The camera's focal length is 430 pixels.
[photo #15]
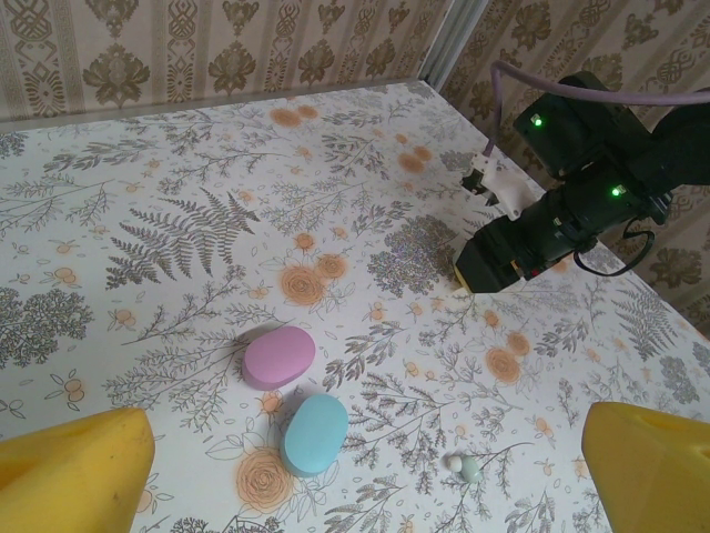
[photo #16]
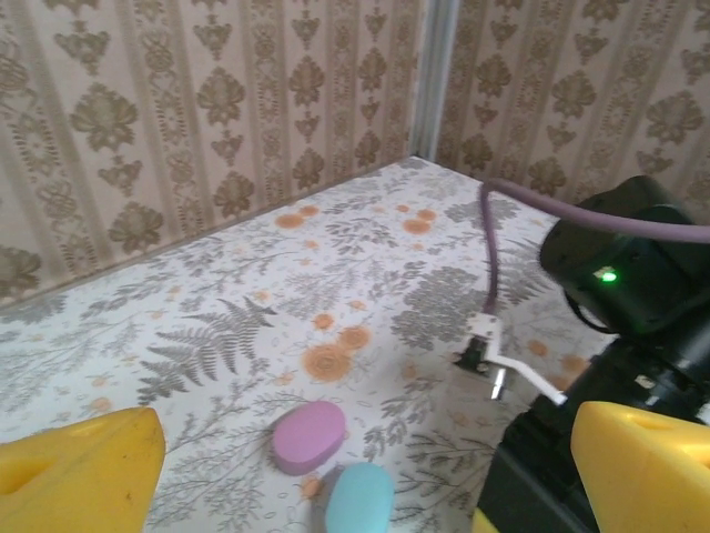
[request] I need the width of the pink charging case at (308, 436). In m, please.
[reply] 0.059 meters
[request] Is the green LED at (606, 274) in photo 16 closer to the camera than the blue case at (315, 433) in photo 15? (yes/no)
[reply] Yes
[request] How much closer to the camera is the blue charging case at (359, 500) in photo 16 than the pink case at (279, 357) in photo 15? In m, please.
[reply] 0.053 meters
